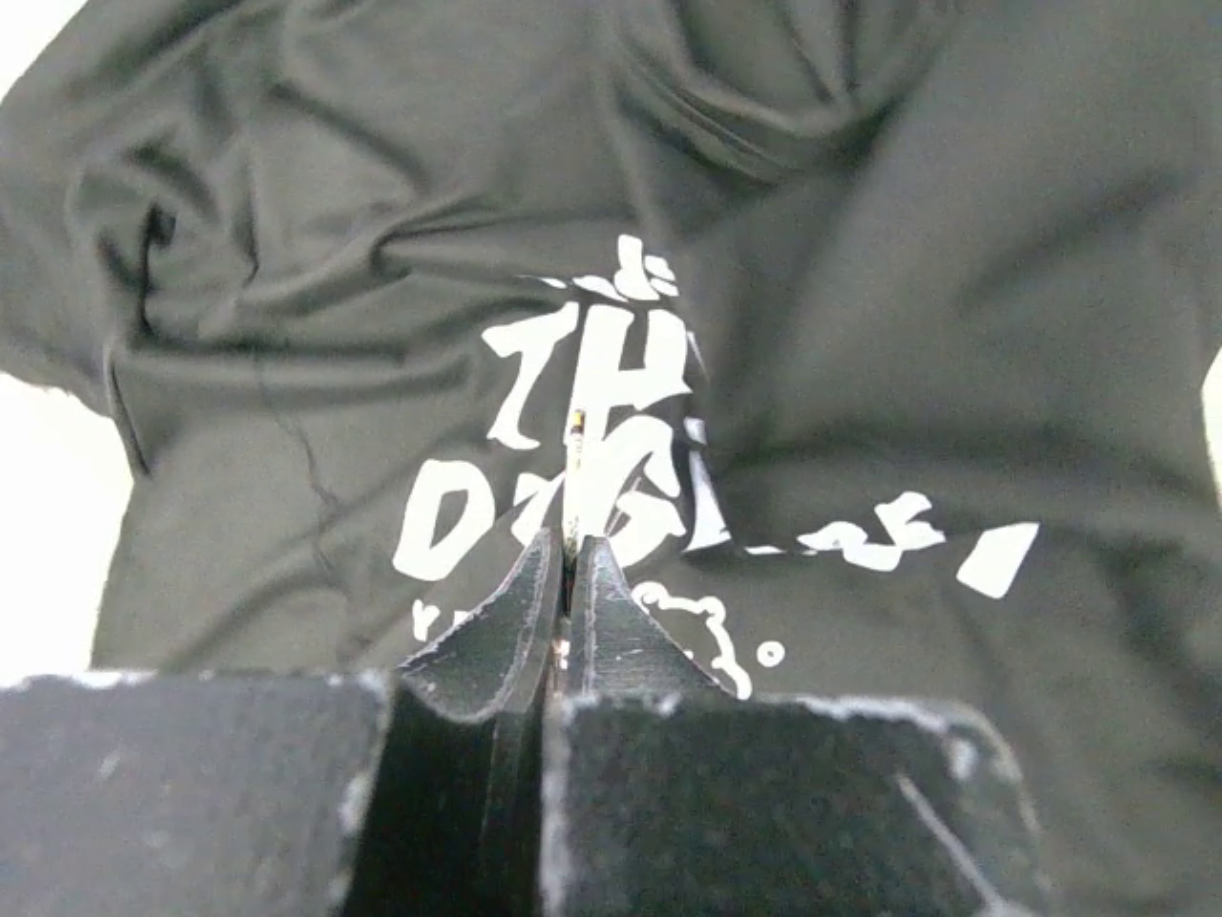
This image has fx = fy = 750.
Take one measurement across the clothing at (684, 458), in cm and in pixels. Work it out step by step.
Physical size ≈ 35.4 cm
Opposite edges: (132, 458), (1207, 458)
Apparent size = 1207 − 132 = 1075 px
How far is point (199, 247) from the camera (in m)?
0.275
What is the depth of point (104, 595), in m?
0.309
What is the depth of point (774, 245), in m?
0.175
